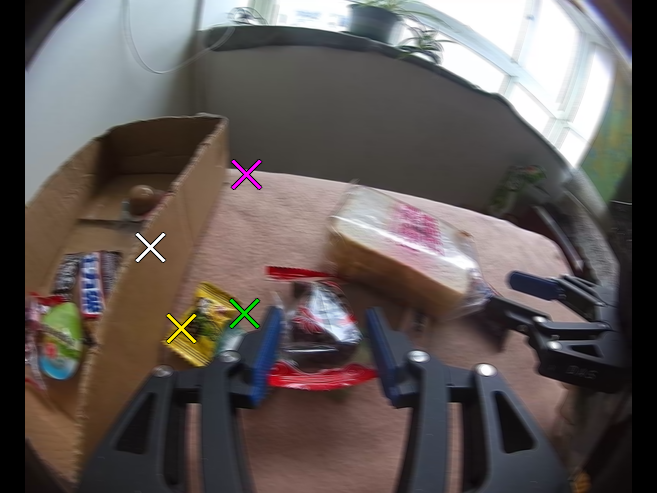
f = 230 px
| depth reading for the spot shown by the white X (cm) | 8 |
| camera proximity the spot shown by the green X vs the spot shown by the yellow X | spot shown by the yellow X |
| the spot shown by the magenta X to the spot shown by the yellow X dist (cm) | 17 |
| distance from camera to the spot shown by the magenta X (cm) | 22 |
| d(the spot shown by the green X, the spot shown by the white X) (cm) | 7 |
